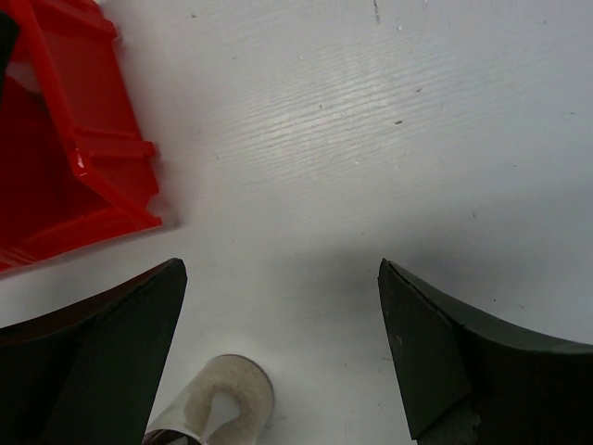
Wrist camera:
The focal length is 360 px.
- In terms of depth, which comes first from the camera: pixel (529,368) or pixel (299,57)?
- The nearer one is pixel (529,368).
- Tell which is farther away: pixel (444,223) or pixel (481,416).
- Pixel (444,223).
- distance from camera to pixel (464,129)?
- 8.6 inches from the camera.
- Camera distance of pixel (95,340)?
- 3.2 inches.
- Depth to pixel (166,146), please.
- Roughly 10.6 inches from the viewpoint.
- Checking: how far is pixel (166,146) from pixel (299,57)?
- About 4.6 inches.
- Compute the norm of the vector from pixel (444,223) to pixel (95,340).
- Around 8.1 inches, point to point.
